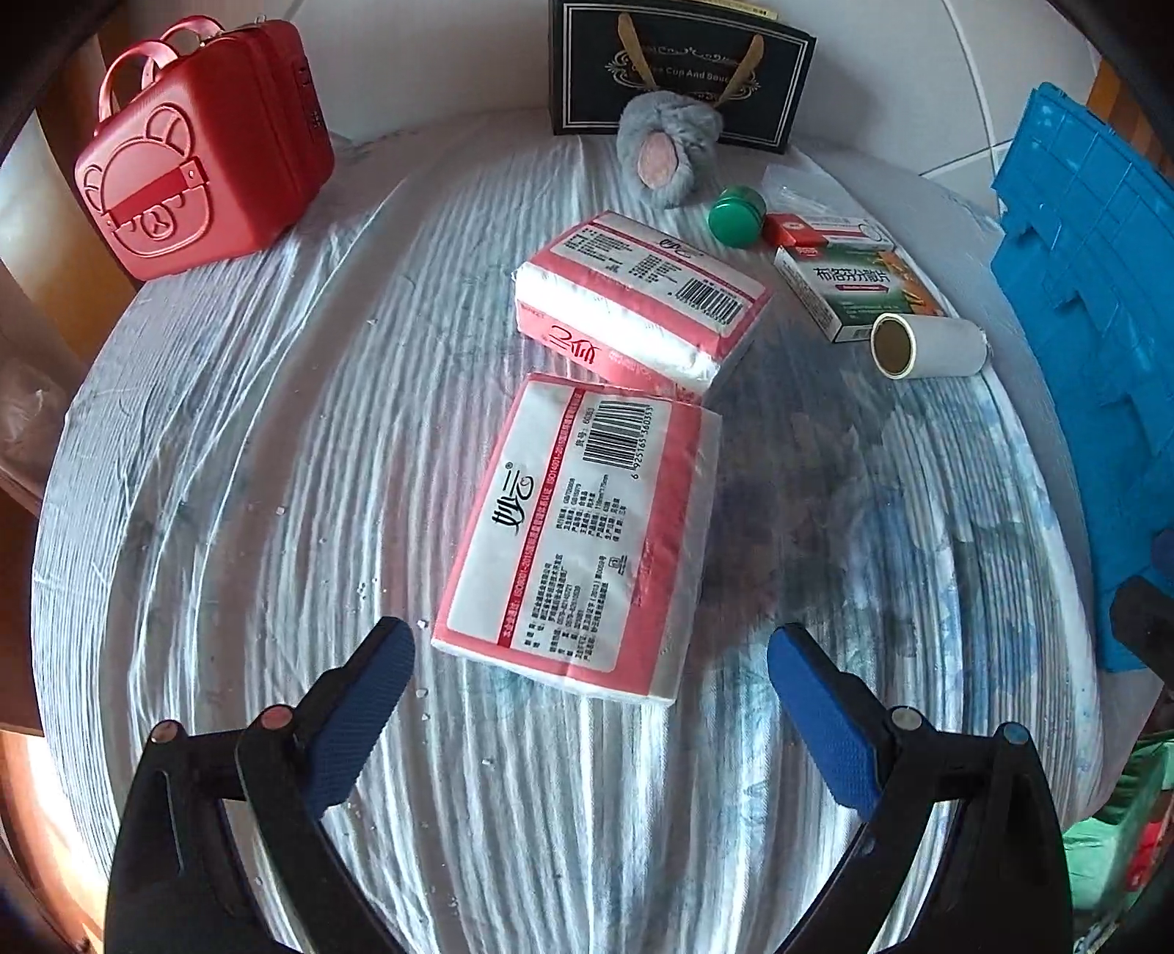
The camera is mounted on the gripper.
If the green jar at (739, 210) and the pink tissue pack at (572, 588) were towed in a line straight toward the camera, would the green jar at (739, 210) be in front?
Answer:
No
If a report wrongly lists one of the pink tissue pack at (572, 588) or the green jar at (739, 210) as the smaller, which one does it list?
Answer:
The pink tissue pack
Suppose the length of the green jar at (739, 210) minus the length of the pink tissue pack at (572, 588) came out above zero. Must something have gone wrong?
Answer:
Yes
